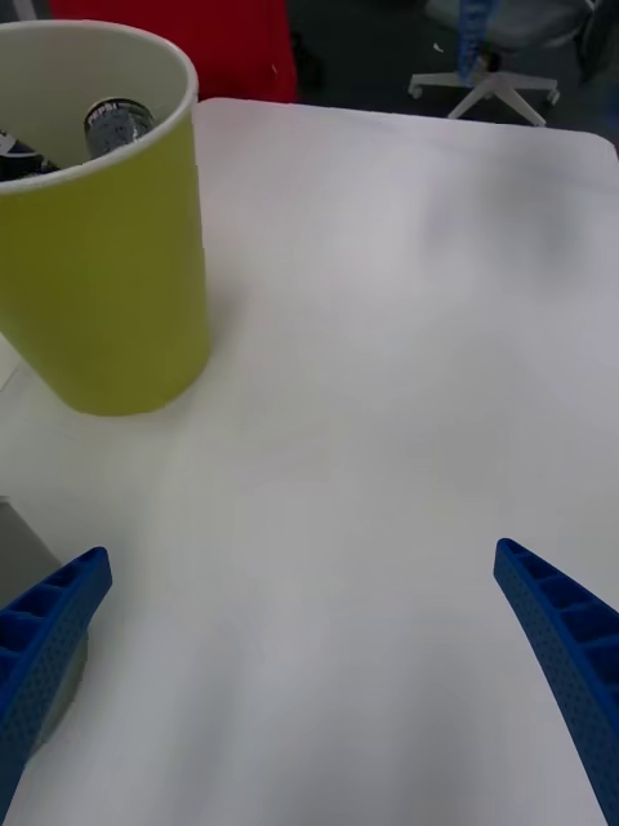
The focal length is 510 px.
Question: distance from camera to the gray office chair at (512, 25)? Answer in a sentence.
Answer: The depth is 187.6 cm.

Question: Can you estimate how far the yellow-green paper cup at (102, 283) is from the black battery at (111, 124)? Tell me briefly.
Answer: Close to 12.4 cm.

